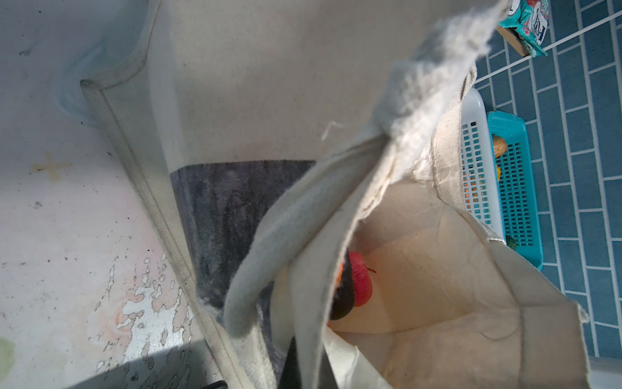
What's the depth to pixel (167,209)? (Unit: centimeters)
Its depth is about 23.8 cm.
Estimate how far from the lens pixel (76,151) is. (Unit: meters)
It's about 0.203 m away.
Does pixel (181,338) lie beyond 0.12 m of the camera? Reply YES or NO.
YES
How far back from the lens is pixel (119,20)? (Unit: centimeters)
Maybe 23.5 cm.
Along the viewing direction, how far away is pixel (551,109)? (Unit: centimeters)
Approximately 60.4 cm.
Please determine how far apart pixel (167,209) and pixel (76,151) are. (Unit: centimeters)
Straight line: 8.4 cm.
